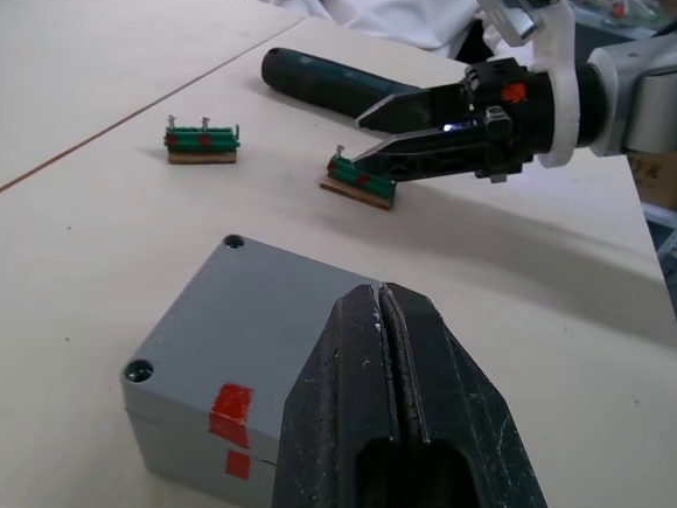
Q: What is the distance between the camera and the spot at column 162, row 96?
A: 359 millimetres
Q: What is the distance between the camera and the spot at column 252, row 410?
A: 125 millimetres
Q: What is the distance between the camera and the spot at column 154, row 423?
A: 133 millimetres
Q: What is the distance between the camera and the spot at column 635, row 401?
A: 227 millimetres
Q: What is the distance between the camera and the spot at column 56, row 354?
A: 185 millimetres
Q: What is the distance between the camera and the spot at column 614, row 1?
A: 1114 millimetres
